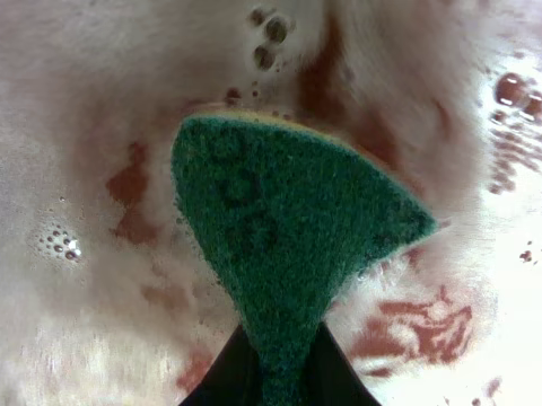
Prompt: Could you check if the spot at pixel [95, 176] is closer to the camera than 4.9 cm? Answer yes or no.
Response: No

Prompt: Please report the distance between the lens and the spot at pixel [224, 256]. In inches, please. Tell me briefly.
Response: In camera coordinates, the spot at pixel [224, 256] has a depth of 3.0 in.

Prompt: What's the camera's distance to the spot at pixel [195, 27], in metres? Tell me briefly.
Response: The distance from the camera to the spot at pixel [195, 27] is 0.077 m.

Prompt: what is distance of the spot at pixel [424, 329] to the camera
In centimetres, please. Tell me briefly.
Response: Looking through the camera, the spot at pixel [424, 329] is about 9.8 cm away.

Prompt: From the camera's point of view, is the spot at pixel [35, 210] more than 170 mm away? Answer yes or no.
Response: No

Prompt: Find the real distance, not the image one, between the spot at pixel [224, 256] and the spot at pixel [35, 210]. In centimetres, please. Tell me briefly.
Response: Between the spot at pixel [224, 256] and the spot at pixel [35, 210], the distance is 4.6 cm.

